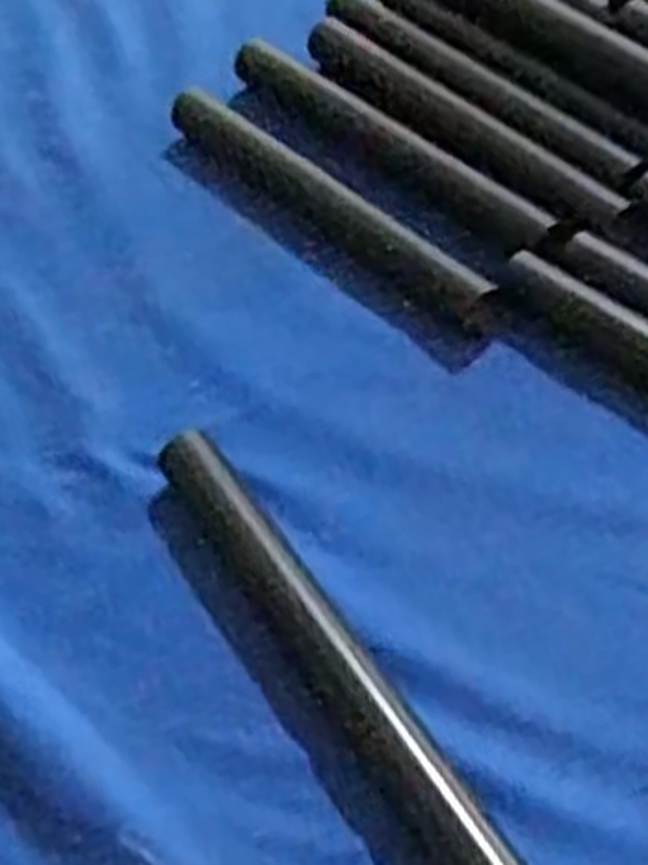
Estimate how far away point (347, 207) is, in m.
0.604
